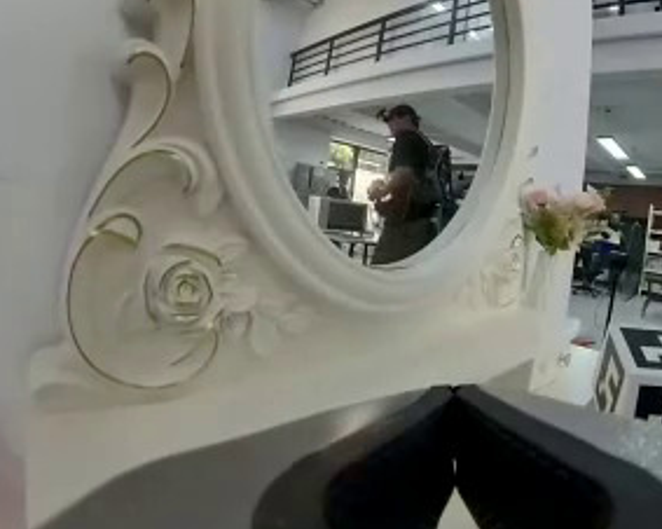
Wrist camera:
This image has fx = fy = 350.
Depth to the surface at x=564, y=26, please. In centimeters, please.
61.0 cm

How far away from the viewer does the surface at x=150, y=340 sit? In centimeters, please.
27.8 cm

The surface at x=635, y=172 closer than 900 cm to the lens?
yes

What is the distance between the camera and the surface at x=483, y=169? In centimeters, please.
54.7 cm

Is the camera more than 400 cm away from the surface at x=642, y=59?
no

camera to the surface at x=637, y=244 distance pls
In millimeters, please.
4159 mm

